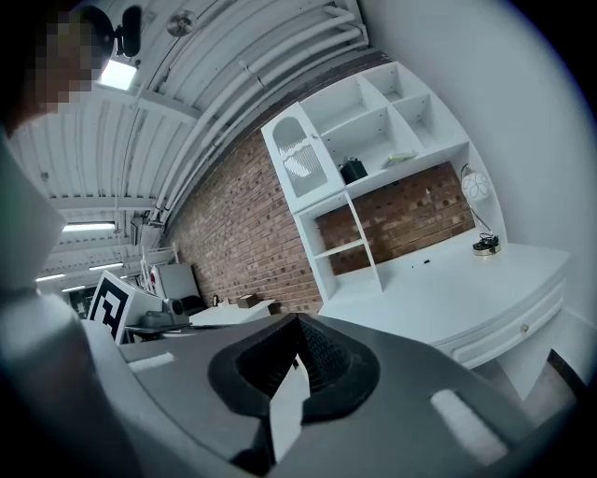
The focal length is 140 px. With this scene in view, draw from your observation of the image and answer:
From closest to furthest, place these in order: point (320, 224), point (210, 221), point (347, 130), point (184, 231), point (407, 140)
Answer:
point (407, 140), point (347, 130), point (320, 224), point (210, 221), point (184, 231)

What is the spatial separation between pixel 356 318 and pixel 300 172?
2.378ft

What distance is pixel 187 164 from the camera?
1.408 meters

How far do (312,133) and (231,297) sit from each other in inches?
70.30

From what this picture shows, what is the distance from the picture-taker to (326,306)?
26.32 inches

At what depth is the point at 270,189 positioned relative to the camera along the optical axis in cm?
117.5

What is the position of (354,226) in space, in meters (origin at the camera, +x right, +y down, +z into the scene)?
(0.368, -0.101, 0.894)

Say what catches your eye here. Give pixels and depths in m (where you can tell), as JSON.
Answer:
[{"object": "flat pale book", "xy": [402, 160], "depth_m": 0.475}, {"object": "white drawered bench", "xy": [447, 281]}]

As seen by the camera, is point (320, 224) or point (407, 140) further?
point (320, 224)

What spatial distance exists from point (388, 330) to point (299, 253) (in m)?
0.824

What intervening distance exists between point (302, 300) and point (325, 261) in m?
0.476

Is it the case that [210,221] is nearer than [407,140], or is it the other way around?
[407,140]

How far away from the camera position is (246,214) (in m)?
1.329

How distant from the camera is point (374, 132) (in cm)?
66.6

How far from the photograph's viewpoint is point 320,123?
0.820 metres

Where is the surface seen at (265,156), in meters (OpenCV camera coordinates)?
(-0.304, -0.792, 1.179)

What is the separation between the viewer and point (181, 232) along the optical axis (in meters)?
2.164

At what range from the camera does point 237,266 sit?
1454mm
